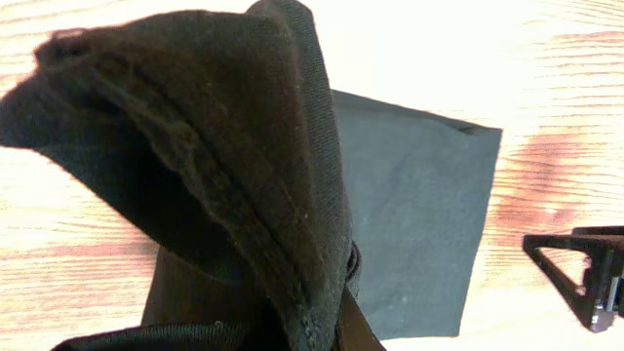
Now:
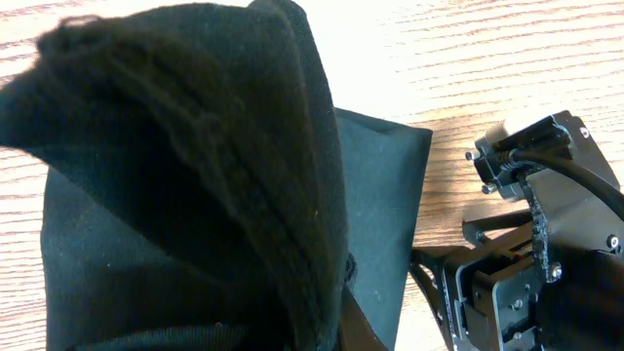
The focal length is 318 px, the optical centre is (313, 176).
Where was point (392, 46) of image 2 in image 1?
[498, 69]
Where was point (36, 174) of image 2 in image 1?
hidden
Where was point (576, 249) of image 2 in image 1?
out of view
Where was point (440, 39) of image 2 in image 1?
[536, 68]
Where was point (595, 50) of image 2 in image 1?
out of view
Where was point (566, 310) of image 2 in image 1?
out of view
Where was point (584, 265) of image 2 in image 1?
out of view
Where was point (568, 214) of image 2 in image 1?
out of view
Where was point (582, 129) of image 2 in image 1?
out of view
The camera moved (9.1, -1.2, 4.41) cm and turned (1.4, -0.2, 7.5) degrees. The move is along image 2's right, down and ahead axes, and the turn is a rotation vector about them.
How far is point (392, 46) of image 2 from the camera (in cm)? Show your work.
Match in image 1: (498, 69)
Lens distortion: small
Corrected for the turn = (498, 69) rotated by (-1.4, 0.2, -7.5) degrees = (483, 54)
Disparity in x = 483 - 392 = 91 px
Pixels from centre = 483 - 313 = 170 px
Depth = (focal length · move right - pixels from centre · move ahead) / disparity = (318 · 9.1 - 170 · 4.41) / 91 = (2893.8 - 749.7) / 91 = 2144.1 / 91 = 23.6 cm
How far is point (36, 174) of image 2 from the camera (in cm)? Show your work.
Match in image 1: hidden, so can't triangulate
Estimated depth ≈ 18.6 cm
